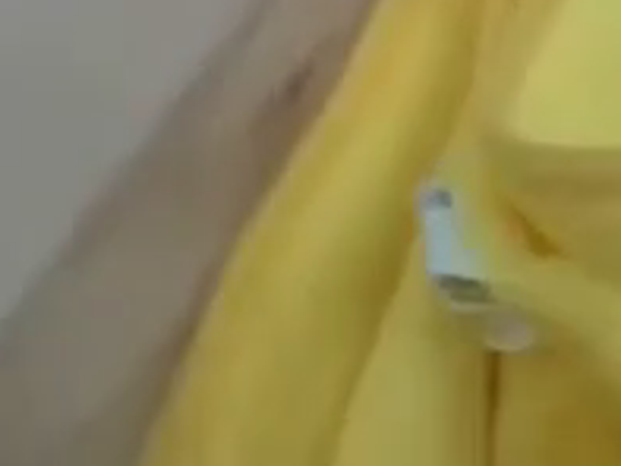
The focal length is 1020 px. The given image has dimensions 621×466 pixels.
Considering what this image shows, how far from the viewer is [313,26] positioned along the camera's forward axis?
0.160m

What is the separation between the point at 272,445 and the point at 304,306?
0.018 metres

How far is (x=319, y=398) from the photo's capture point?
0.132m

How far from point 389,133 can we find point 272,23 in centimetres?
2.5

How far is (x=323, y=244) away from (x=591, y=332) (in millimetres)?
38

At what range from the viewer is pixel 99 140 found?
0.452ft

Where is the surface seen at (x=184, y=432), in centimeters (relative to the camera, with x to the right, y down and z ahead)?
(-1.5, 2.4, 12.7)

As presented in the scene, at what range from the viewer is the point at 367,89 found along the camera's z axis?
0.480ft

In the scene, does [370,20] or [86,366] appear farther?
[370,20]

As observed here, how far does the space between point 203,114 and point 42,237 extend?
1.12 inches

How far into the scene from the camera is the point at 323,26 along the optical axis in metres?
0.161

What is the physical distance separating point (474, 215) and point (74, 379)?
2.07 inches

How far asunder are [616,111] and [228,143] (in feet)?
0.176

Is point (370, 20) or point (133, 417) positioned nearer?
point (133, 417)

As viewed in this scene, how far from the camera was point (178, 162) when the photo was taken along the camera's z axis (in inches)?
5.62

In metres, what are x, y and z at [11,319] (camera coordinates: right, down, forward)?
(-0.033, 0.010, 0.127)

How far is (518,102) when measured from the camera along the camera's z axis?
0.135 meters

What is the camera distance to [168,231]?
5.49 inches

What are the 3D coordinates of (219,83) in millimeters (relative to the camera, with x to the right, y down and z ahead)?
(-12, -20, 149)

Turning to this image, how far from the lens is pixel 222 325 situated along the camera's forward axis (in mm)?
132
